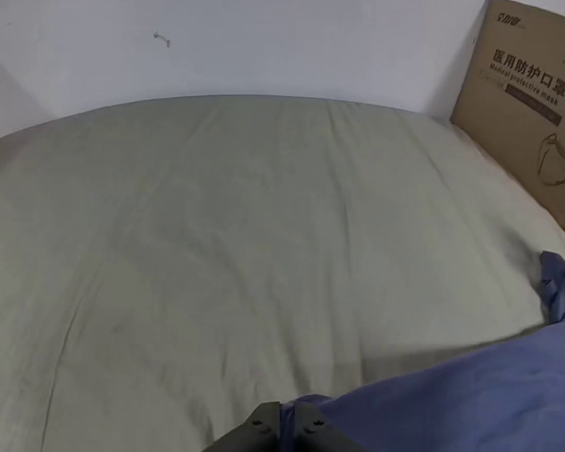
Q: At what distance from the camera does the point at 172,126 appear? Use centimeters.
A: I'd say 58.2cm.
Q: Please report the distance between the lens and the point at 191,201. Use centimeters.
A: It's roughly 38.6cm from the lens.
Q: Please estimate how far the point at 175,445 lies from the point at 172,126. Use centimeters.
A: Around 57.6cm, point to point.
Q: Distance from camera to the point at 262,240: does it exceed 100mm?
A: yep
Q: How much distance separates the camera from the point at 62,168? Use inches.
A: Approximately 17.8in.
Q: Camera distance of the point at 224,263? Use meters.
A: It's 0.308m away.
